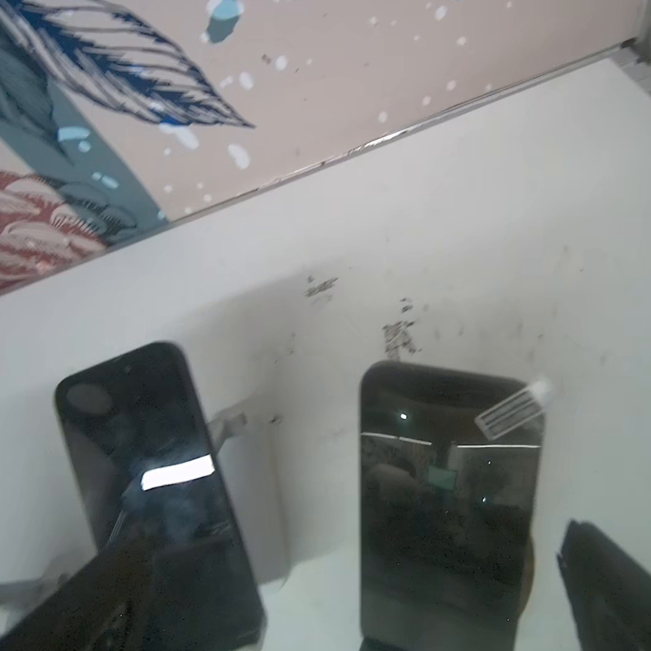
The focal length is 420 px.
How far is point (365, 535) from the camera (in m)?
0.192
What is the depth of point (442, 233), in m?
0.366
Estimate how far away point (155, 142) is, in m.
0.440
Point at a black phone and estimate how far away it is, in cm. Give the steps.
Position in the image: (134, 424)
Opposite edges: (92, 529), (225, 488)
Apparent span = sqrt((225 - 92)**2 + (529 - 488)**2) = 139 px
True span ~ 7.4 cm
Depth = focal length * true span / apparent span = 420 * 7.4 / 139 = 22.4 cm
